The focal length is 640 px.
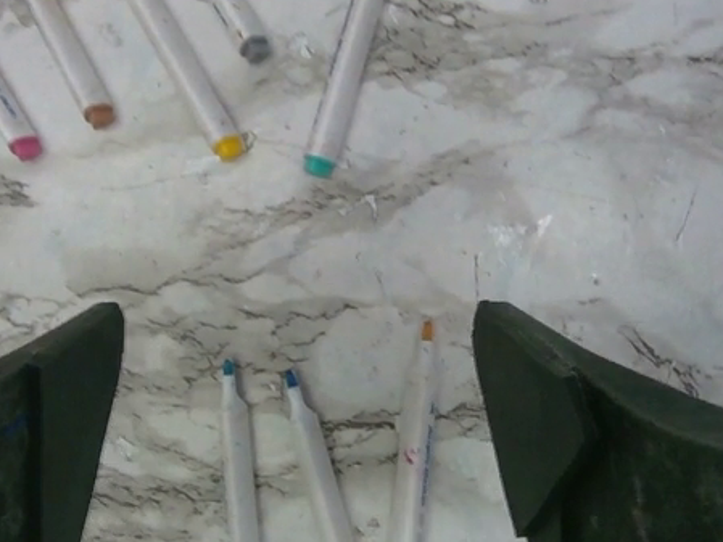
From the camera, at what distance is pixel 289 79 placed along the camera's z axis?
261 millimetres

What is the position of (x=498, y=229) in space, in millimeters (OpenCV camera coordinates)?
(54, -17, 256)

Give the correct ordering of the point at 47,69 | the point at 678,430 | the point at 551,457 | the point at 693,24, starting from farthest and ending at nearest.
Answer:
the point at 47,69 → the point at 693,24 → the point at 551,457 → the point at 678,430

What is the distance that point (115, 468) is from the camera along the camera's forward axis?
0.28 m

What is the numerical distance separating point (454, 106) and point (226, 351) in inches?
5.49

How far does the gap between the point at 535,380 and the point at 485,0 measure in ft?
0.62

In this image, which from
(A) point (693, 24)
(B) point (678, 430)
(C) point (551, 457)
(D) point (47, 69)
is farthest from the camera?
(D) point (47, 69)

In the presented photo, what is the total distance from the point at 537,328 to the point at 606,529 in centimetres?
4.5

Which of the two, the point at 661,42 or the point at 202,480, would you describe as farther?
the point at 202,480

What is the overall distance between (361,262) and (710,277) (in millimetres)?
135

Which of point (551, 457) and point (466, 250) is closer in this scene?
point (551, 457)

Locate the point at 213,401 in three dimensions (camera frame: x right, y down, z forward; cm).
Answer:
(-6.4, 5.6, 27.2)

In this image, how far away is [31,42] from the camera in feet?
0.89

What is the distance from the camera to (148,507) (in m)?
0.28

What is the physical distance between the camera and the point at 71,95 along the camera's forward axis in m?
0.27

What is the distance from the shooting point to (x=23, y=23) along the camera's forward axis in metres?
0.27

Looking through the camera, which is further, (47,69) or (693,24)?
(47,69)

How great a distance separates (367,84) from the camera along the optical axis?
258 millimetres

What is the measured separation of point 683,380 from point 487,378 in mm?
145

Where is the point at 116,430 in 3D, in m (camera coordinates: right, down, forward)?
(-0.108, 0.070, 0.277)

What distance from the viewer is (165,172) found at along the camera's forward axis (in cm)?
26.9

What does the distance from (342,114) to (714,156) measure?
0.14 m

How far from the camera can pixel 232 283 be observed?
26.8 centimetres
